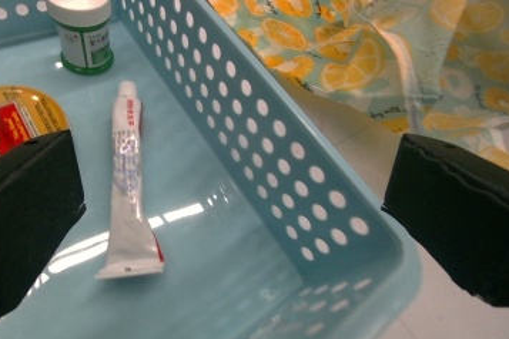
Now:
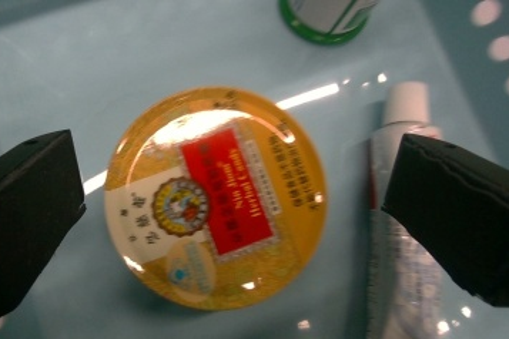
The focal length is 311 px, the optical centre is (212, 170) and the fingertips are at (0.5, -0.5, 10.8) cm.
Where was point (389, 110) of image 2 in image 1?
[118, 94]
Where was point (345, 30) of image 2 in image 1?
[95, 65]
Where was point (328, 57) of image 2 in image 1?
[91, 80]
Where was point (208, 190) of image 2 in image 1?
out of view
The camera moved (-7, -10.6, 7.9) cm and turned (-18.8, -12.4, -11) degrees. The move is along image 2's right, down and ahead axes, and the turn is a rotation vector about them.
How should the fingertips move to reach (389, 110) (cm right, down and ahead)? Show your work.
Same point in image 1: (118, 94)
Lens distortion: small
Corrected for the turn = (118, 94) rotated by (18.8, 12.4, 11) degrees = (208, -35)
Disparity in x = 208 - 389 = -181 px
Pixels from centre = 208 - 212 = -4 px
Depth = (focal length × move right - pixels from centre × move ahead) / disparity = (311 × (-7) - (-4) × 7.9) / (-181) = (-2177 - (-31.6)) / (-181) = -2145.4 / (-181) = 11.9 cm
Right of the camera = (x - centre x) × depth / focal length = (389 - 212) × 11.9 / 311 = 6.8 cm
Down from the camera = (y - centre y) × depth / focal length = (110 - 170) × 11.9 / 311 = -2.3 cm
Offset = (right, down, depth) - fingertips = (6.8, -2.3, 11.9) - (0.5, -0.5, 10.8) = (6.3, -1.8, 1.1) cm
Between the fingers? no
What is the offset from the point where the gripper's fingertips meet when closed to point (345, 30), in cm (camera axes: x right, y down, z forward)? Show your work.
Same point in image 1: (95, 65)
Lens distortion: small
Corrected for the turn = (95, 65) rotated by (18.8, 12.4, 11) degrees = (187, -76)
Disparity in x = 187 - 345 = -158 px
Pixels from centre = 187 - 212 = -25 px
Depth = (focal length × move right - pixels from centre × move ahead) / disparity = (311 × (-7) - (-25) × 7.9) / (-158) = (-2177 - (-197.5)) / (-158) = -1979.5 / (-158) = 12.5 cm
Right of the camera = (x - centre x) × depth / focal length = (345 - 212) × 12.5 / 311 = 5.3 cm
Down from the camera = (y - centre y) × depth / focal length = (30 - 170) × 12.5 / 311 = -5.6 cm
Offset = (right, down, depth) - fingertips = (5.3, -5.6, 12.5) - (0.5, -0.5, 10.8) = (4.8, -5.1, 1.7) cm
Between the fingers? no
